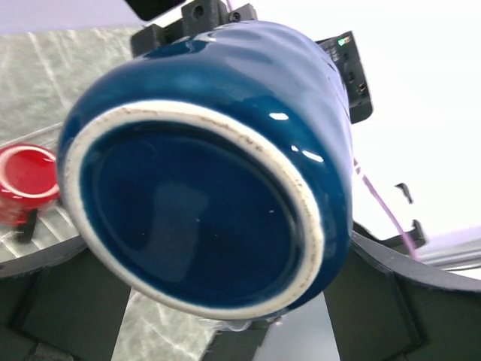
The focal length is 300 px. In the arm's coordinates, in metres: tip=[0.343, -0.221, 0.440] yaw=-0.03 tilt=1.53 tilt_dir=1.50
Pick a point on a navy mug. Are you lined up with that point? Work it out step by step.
Navy mug: pixel (204, 159)
Where the gripper would land if lowered vertically: (20, 325)
Offset right in the image ≈ -0.056 m, after correcting for the viewing angle (in raw pixels, the point is right of the landing spot)
Offset up in the image ≈ -0.029 m, after correcting for the viewing angle (in raw pixels, the point is above the landing spot)
Image right, in the arm's axes = (cos(yaw), sin(yaw)) = (cos(-0.03), sin(-0.03)) = (1.000, -0.030)
Image up, in the arm's axes = (-sin(yaw), cos(yaw)) = (0.030, 1.000)
Move = offset right × image right + offset up × image up = -0.056 × (1.000, -0.030) + (-0.029) × (0.030, 1.000) = (-0.057, -0.027) m
Target = tip + move = (0.343, -0.221) + (-0.057, -0.027) = (0.286, -0.248) m
Length of the move = √((-0.057)² + (-0.027)²) = 0.063 m
Lined up (within 0.02 m)? 0.063 ≥ 0.02, so no
